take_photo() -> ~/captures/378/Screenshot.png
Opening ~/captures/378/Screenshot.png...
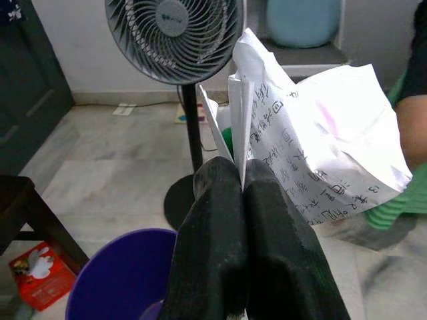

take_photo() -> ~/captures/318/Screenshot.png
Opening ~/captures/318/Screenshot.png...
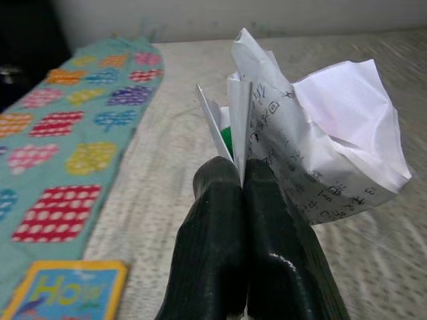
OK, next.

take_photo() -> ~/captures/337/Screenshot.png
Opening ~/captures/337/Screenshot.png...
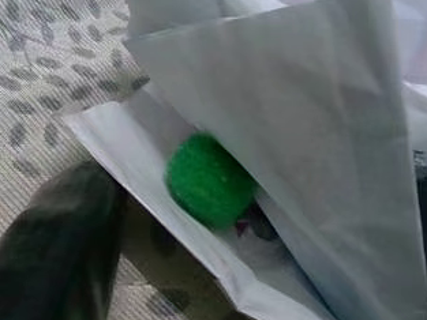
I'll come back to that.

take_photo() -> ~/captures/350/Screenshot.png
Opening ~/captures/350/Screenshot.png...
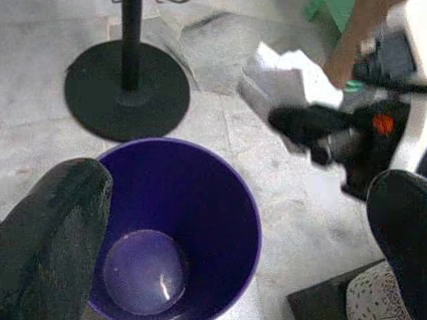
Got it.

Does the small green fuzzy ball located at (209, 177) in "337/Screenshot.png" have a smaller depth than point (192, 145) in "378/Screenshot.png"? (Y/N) Y
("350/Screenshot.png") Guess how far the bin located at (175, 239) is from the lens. 82.1 cm
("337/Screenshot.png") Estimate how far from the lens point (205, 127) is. 10.2 cm
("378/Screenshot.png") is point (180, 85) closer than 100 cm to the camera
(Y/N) Y
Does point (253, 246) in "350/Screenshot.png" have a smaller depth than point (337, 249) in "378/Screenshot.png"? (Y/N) Y
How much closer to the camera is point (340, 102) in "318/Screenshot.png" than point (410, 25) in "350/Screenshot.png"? 8.2 cm
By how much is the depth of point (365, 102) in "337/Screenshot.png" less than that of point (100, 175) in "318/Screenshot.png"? 55.1 cm
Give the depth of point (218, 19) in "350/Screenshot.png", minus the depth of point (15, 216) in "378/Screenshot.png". 59.8 cm
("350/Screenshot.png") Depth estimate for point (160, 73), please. 98.0 cm
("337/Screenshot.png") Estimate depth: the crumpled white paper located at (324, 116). 8.1 cm
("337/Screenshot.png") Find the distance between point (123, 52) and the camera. 12.1 cm
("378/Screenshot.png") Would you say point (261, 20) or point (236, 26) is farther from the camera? point (261, 20)
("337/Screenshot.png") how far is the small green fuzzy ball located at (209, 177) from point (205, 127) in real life 0.9 cm
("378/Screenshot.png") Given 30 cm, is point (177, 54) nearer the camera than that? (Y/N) N
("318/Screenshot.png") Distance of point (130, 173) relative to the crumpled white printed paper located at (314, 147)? 58.4 cm
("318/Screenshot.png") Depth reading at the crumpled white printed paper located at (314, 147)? 9.1 cm
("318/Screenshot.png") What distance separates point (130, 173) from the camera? 62.8 cm
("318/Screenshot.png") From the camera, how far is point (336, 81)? 10.8 cm
